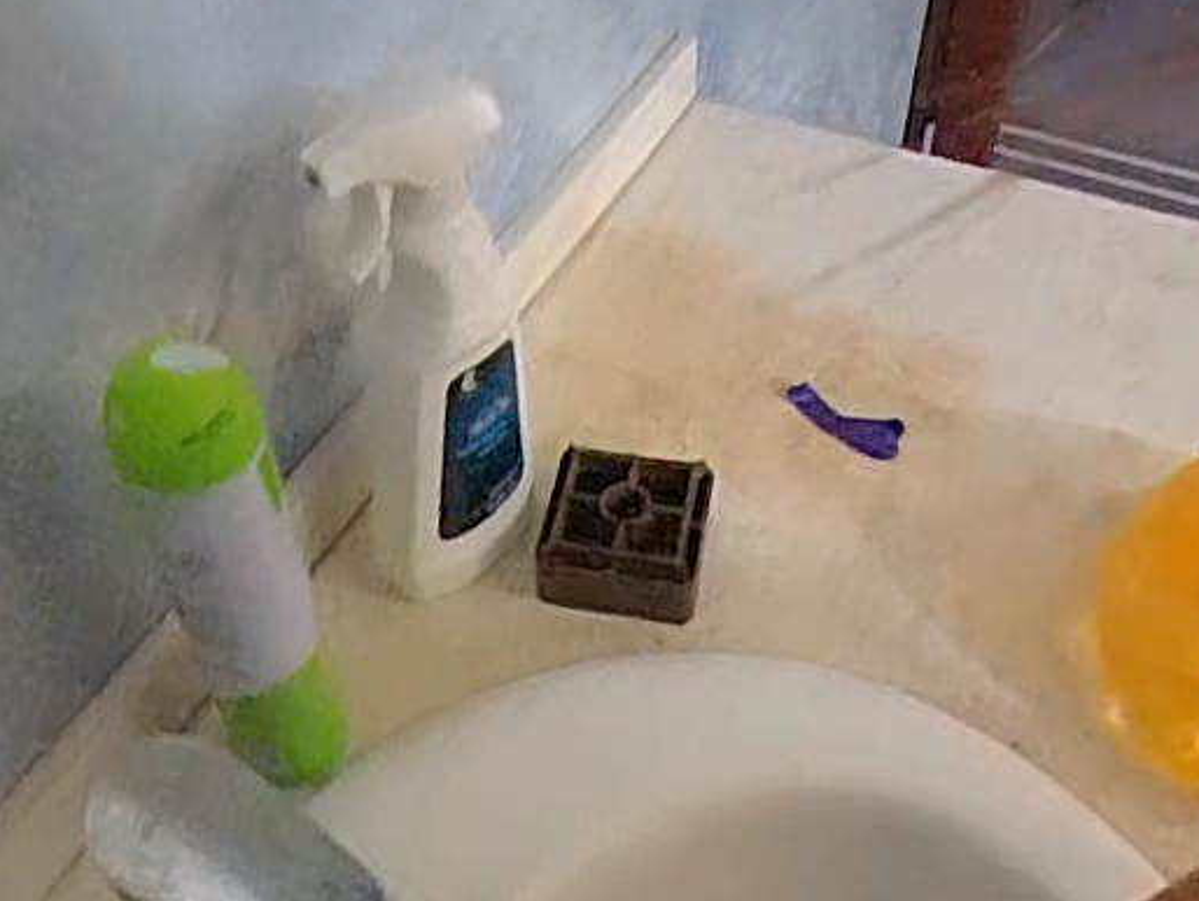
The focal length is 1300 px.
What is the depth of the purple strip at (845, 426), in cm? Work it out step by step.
Edges: (784, 398), (901, 445)
Real size ~ 7.0 cm
Size in pixels = sqrt((901 - 784)**2 + (445 - 398)**2) = 126 px
Depth = focal length * real size / size in pixels = 1300 * 7.0 / 126 = 72.2 cm
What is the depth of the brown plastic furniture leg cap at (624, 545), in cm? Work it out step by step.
Edges: (635, 453), (610, 615)
Real size ~ 8.1 cm
Size in pixels = sqrt((635 - 610)**2 + (615 - 453)**2) = 164 px
Depth = focal length * real size / size in pixels = 1300 * 8.1 / 164 = 64.2 cm
